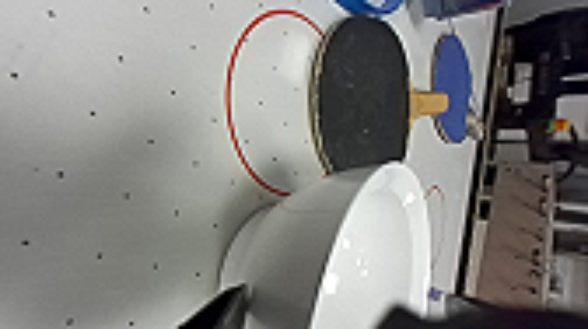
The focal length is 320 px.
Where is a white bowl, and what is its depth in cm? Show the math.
Location: (365, 278)
Edge pixels: (232, 246), (428, 246)
Span in pixels = 428 - 232 = 196 px
True span ≈ 12.0 cm
Depth = focal length · true span / span in pixels = 320 · 12.0 / 196 = 19.6 cm
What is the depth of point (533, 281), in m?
1.511
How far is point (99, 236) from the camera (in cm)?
13.0
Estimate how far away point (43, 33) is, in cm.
11.2
